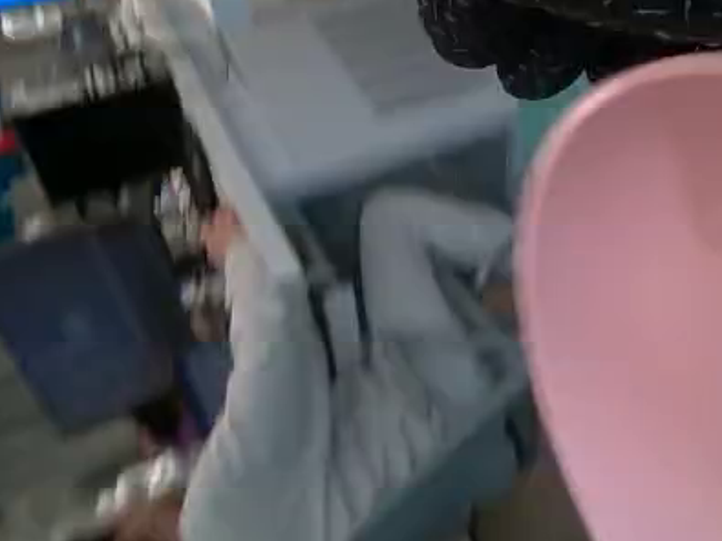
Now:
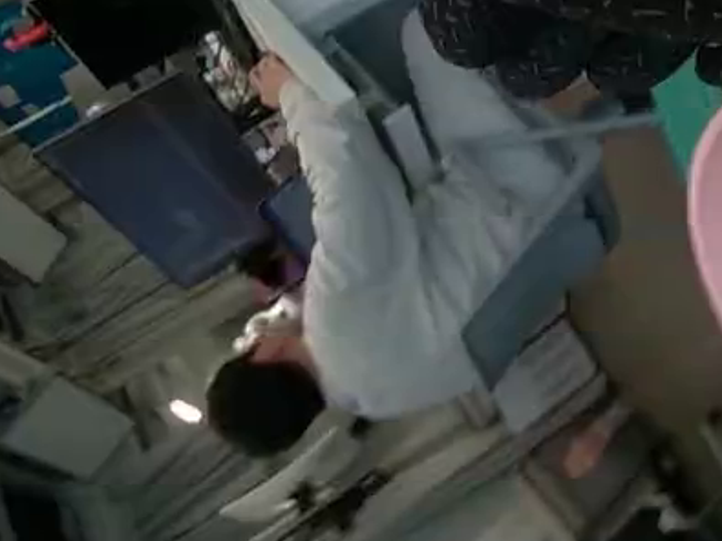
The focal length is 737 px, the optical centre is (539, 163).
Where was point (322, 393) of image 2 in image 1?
out of view
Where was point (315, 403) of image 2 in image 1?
out of view
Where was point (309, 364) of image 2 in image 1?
out of view
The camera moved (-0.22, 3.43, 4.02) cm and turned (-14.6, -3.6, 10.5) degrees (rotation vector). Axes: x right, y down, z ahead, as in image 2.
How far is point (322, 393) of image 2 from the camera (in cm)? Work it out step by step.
In image 1: out of view, so can't triangulate
Depth ≈ 133.7 cm
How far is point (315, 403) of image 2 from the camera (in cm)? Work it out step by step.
In image 1: out of view, so can't triangulate
Depth ≈ 133.2 cm
